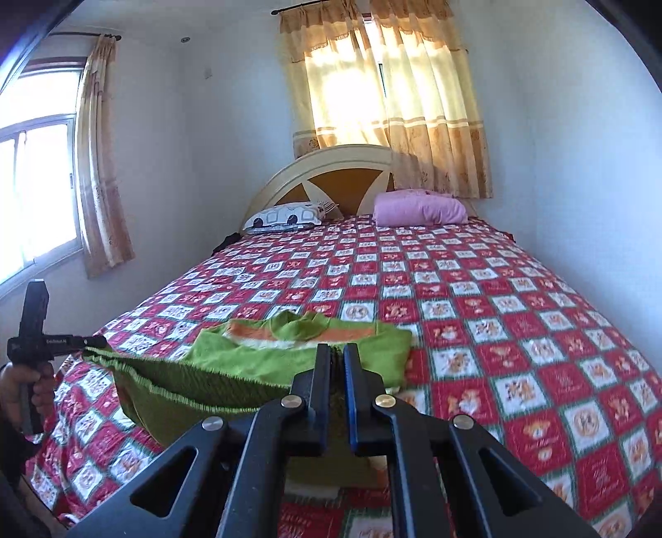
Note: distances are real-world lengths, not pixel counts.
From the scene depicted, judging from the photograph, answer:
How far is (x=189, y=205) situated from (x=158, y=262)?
667 mm

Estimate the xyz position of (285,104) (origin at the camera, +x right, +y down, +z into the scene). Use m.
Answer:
(-0.379, -1.457, 1.644)

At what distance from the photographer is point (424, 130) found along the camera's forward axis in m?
1.467

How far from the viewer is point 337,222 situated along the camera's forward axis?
5.601 ft

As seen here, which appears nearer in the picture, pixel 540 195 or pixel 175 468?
pixel 175 468

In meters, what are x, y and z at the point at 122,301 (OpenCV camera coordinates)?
(-1.434, 0.108, 1.296)

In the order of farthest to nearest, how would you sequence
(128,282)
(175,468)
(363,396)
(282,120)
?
(282,120), (128,282), (363,396), (175,468)

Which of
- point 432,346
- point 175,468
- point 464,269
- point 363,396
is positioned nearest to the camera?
point 175,468

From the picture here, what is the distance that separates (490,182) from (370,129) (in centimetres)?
98.2

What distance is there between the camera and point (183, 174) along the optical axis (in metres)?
1.889

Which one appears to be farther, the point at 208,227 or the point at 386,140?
the point at 208,227

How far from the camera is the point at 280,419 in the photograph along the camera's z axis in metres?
0.065

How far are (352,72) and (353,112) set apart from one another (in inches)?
13.89

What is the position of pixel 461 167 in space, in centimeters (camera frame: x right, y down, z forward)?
(92.2, -83.9, 151.0)

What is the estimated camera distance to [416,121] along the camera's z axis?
145.2 centimetres

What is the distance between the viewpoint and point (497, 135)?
1.397 metres

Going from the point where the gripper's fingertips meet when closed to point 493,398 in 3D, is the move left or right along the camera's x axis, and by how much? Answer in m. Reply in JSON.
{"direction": "right", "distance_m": 0.226}

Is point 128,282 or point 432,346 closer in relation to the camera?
point 432,346

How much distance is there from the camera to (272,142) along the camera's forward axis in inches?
70.56

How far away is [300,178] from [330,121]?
0.510 meters

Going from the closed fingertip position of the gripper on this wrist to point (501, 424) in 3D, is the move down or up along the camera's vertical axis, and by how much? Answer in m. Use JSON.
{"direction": "down", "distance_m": 0.141}

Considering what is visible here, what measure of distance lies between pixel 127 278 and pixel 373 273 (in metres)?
1.645

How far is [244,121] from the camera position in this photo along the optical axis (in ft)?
5.765

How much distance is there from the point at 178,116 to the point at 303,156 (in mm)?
1371

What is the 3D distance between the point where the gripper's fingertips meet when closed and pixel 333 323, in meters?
0.412

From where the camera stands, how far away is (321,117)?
5.288ft

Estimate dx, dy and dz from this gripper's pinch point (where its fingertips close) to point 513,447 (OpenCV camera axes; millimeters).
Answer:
(216, 157, 70)
